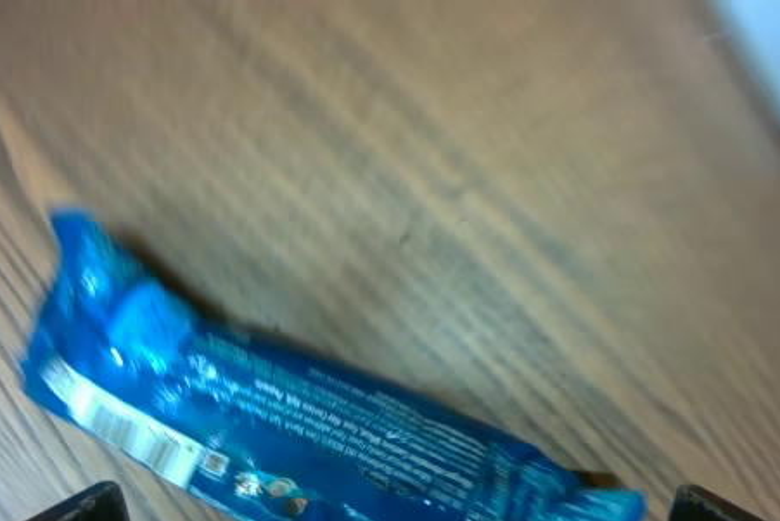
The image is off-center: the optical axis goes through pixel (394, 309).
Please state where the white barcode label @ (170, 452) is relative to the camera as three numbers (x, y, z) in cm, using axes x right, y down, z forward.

(-6.1, 3.9, 15.2)

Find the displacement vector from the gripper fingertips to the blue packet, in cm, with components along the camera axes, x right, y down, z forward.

(-0.2, 1.4, 6.2)

